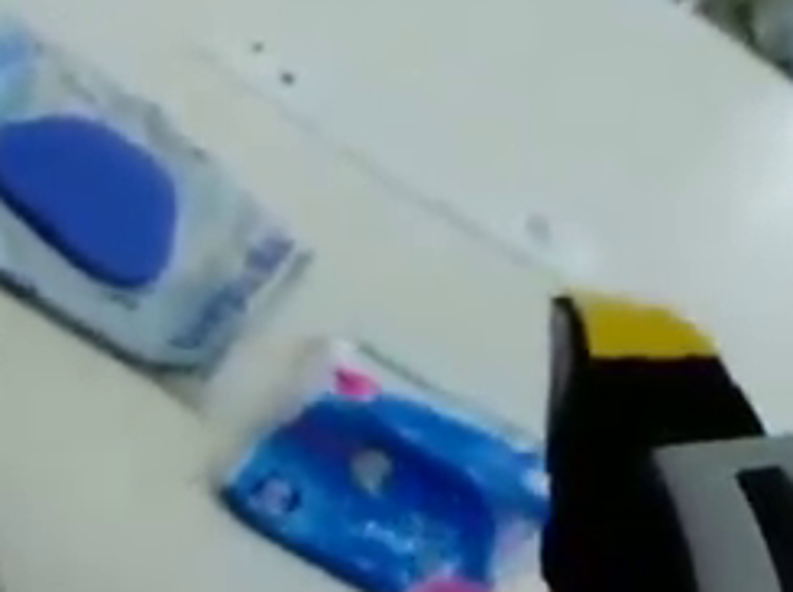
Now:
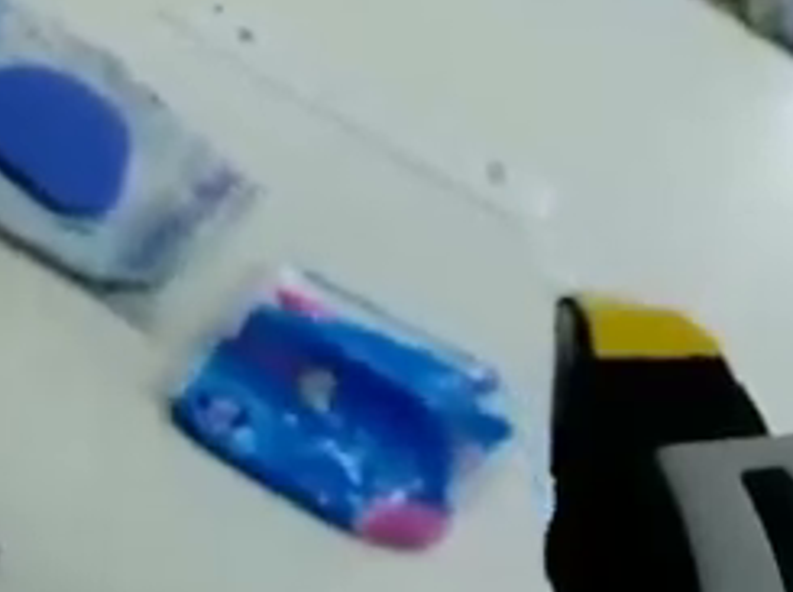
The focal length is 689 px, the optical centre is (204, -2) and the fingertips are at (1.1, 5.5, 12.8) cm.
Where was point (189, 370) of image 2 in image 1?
[242, 454]
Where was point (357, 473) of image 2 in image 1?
[405, 551]
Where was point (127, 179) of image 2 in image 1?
[174, 246]
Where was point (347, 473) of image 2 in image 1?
[396, 551]
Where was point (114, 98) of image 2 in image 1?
[157, 154]
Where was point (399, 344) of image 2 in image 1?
[448, 418]
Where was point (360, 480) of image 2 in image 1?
[408, 557]
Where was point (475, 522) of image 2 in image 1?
out of view
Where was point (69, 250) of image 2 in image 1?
[116, 327]
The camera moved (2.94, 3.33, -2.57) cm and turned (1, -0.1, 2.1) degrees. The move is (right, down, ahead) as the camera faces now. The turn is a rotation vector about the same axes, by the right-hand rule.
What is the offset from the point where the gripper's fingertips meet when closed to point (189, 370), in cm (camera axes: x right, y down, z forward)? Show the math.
Same point in image 1: (242, 454)
Lens distortion: too large to triangulate
Depth by eye ≈ 27.0 cm
Right of the camera ≈ -0.7 cm
Down from the camera ≈ 16.3 cm
From the fingertips = (right, down, depth) − fingertips = (-0.7, 16.3, 27.0) − (1.1, 5.5, 12.8) = (-1.8, 10.8, 14.2) cm
Is that point where the fingertips would close? no
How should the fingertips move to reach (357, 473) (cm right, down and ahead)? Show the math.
Same point in image 1: (405, 551)
Lens distortion: too large to triangulate
Depth by eye ≈ 23.0 cm
Right of the camera ≈ 6.3 cm
Down from the camera ≈ 19.7 cm
From the fingertips = (right, down, depth) − fingertips = (6.3, 19.7, 23.0) − (1.1, 5.5, 12.8) = (5.2, 14.2, 10.2) cm
Is that point where the fingertips would close? no
